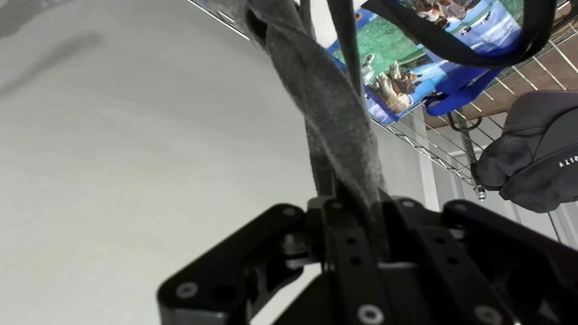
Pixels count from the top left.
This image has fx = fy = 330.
In this image, the depth of point [521, 18] is roughly 18.6 in.
The distance from the camera to point [463, 31] is 19.3 in.
The distance separating point [377, 299] and point [395, 294] is roughly 0.6 in.
The camera is separated from point [200, 134] by 30.8 in.
The distance separating point [200, 134] and point [521, 18] is roughly 25.2 in.
